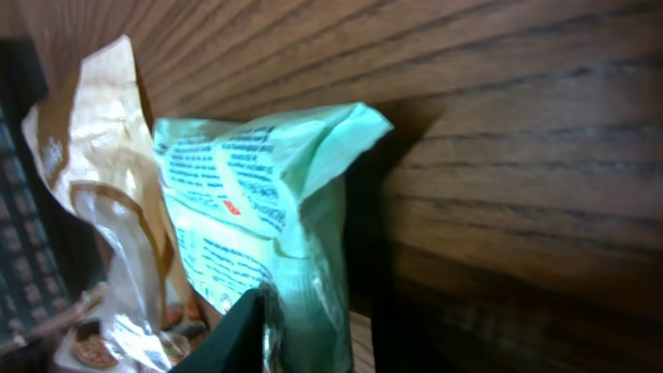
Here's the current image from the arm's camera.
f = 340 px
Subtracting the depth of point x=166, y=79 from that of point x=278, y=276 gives -7.7 cm.
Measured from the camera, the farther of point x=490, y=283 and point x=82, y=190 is point x=82, y=190.
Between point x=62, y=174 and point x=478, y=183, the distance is 21.7 cm.
